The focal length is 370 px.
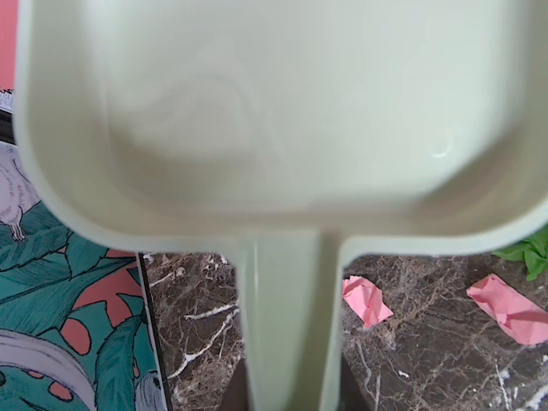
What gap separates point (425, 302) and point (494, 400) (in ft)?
0.288

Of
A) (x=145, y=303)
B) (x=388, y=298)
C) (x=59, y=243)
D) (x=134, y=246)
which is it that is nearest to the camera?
(x=134, y=246)

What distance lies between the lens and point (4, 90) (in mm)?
527

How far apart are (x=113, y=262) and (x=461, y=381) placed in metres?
0.509

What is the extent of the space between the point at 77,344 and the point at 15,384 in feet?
0.263

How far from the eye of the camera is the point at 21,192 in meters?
0.547

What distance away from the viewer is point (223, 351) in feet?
1.556

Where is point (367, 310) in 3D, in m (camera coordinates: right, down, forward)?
(0.096, 0.098, 0.386)

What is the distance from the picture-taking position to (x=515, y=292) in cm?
32.0

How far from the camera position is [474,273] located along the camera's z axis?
0.343m

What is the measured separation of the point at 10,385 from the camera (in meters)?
0.429

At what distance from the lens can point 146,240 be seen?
3.13 inches

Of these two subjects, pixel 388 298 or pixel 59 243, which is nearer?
pixel 388 298

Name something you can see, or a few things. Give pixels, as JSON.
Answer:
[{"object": "pan", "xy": [306, 17]}]

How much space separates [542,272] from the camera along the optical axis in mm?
315

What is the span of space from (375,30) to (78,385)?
1.756ft

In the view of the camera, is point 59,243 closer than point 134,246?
No

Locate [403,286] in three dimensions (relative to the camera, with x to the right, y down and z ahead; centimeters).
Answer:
(13.0, 7.4, 37.5)
